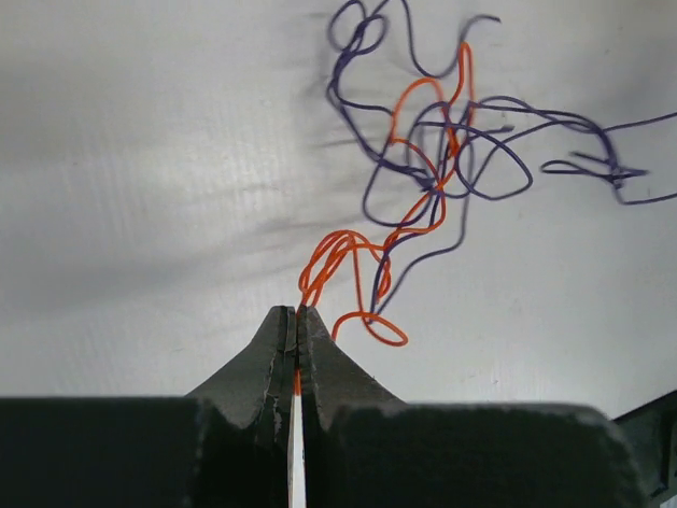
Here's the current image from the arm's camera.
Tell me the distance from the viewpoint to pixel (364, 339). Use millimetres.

Judging by eye, pixel (364, 339) is 250 millimetres from the camera.

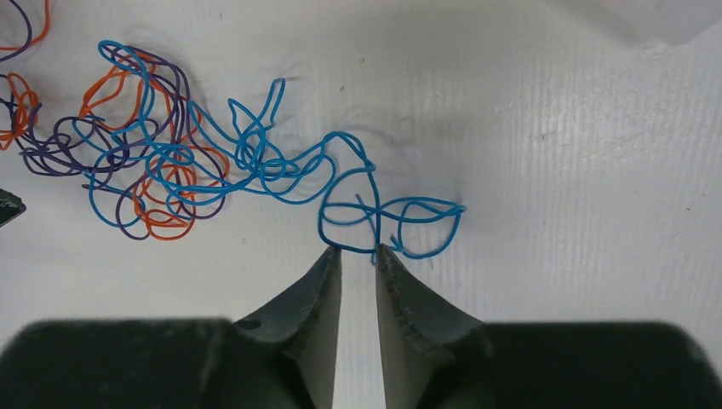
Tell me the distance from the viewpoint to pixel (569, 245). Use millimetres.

Judging by eye, pixel (569, 245) is 175 millimetres from the camera.

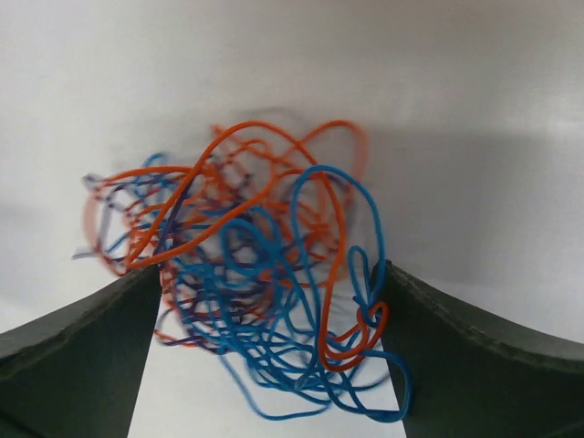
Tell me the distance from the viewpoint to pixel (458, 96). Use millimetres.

Judging by eye, pixel (458, 96) is 129 millimetres from the camera.

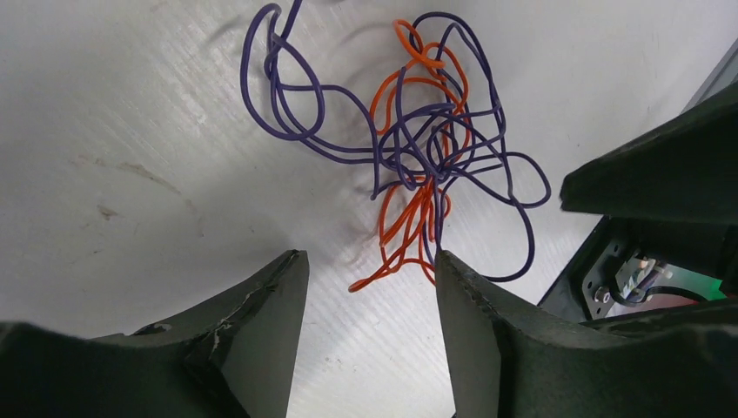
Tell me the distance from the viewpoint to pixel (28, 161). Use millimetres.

Judging by eye, pixel (28, 161) is 99 millimetres from the camera.

